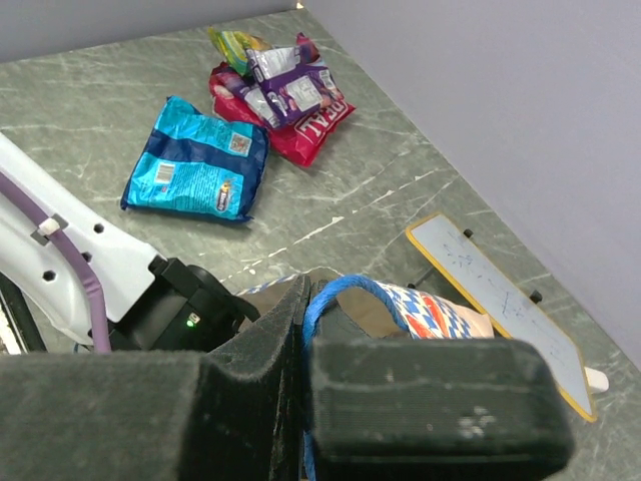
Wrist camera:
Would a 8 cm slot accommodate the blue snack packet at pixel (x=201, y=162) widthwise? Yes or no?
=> No.
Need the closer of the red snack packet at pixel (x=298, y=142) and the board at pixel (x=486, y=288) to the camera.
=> The board.
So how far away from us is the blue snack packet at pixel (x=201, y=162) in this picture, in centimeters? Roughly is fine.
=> About 56 cm.
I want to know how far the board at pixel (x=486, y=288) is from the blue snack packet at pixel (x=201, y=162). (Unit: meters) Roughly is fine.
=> About 0.43 m.
